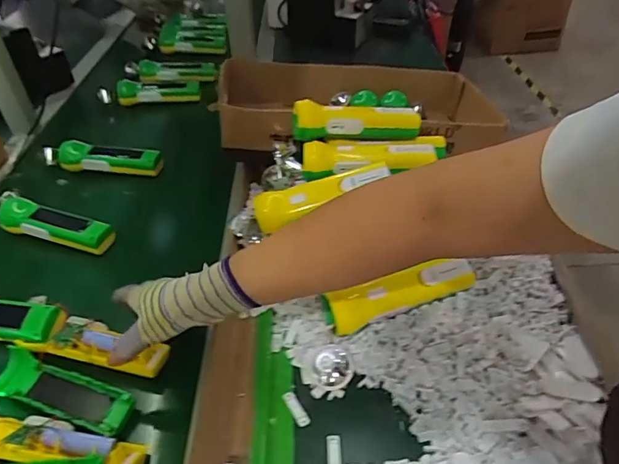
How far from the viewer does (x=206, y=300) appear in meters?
0.425

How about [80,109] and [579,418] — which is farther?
[80,109]

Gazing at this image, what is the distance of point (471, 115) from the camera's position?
2.879 ft

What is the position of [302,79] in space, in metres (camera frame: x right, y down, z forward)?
(-0.013, -0.269, 0.831)

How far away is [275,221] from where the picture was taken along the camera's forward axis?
558 millimetres

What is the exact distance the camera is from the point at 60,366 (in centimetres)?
50.2

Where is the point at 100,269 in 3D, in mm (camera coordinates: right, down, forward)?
(-409, 73, 912)

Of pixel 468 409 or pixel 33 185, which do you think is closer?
pixel 468 409

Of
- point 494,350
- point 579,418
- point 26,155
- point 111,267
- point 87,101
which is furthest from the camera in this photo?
point 87,101

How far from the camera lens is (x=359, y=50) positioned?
3.692ft

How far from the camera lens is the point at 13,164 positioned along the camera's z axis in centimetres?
84.2

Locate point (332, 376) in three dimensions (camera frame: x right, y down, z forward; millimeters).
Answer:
(23, 146, 481)

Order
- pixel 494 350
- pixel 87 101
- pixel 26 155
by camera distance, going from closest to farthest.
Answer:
pixel 494 350
pixel 26 155
pixel 87 101

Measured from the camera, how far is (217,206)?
1.270 meters

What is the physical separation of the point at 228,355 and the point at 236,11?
59.0 cm

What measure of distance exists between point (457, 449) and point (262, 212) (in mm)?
317

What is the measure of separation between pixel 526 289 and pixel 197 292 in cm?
35.6

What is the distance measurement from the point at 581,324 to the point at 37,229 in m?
0.692

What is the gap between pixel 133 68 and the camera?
3.722 ft

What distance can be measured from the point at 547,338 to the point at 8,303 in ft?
1.936

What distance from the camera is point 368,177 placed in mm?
556

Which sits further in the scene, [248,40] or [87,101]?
[87,101]

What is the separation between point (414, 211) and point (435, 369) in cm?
17.2
